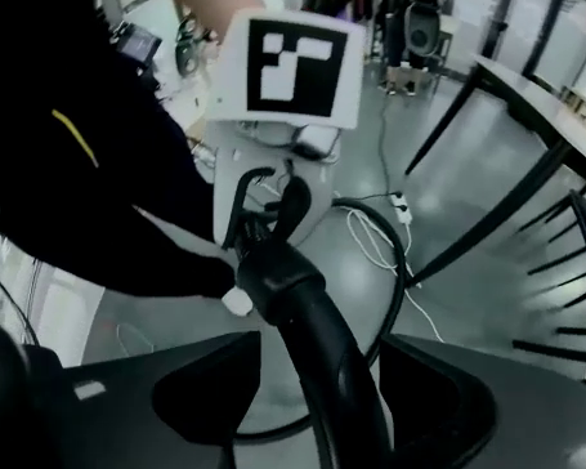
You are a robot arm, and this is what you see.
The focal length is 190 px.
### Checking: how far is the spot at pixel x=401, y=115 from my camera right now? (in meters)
around 1.437m

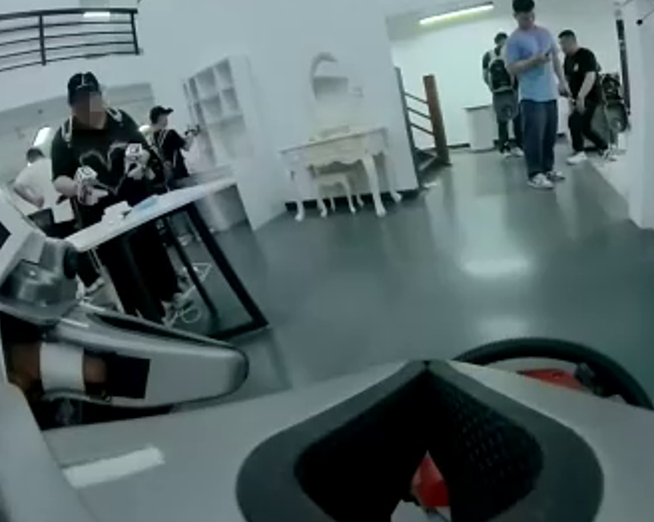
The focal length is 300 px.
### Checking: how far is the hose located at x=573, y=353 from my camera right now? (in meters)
around 0.386m

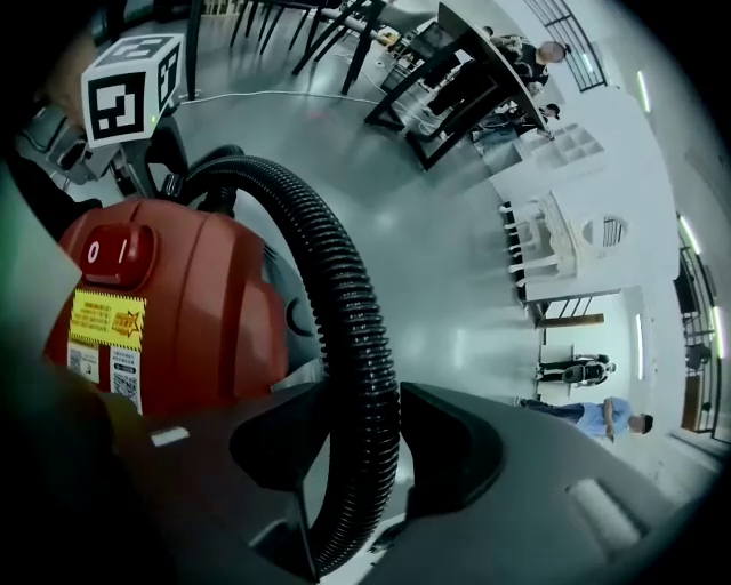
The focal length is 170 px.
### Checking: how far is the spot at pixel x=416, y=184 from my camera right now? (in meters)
around 0.891m

